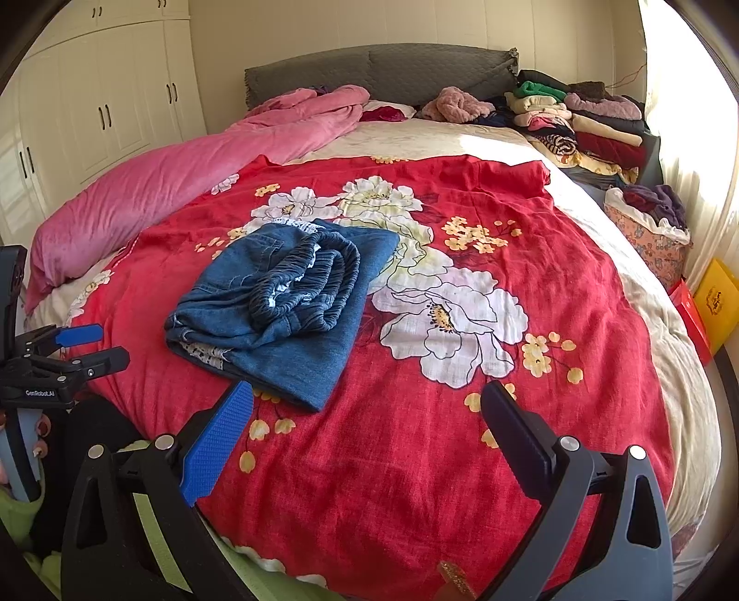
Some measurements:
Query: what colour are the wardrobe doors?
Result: Off-white
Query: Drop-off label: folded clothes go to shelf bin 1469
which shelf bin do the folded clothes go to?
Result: The folded clothes go to shelf bin 1469.
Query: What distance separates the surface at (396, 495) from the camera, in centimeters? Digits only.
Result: 15.2
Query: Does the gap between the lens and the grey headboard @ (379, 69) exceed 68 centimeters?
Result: yep
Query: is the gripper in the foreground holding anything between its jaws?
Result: No, the jaws are open and empty
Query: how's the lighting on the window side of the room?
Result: Bright daylight, slightly washed out
